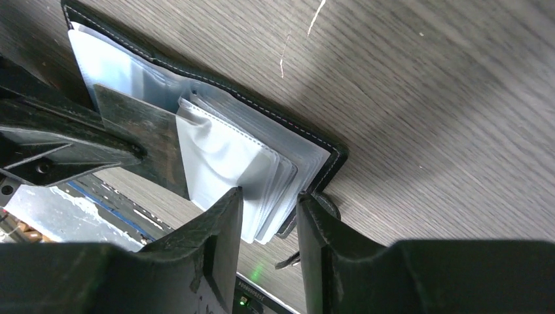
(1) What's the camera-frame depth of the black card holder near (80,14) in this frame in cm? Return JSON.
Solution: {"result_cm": 13.5}
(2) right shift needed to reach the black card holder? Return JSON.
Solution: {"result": false}
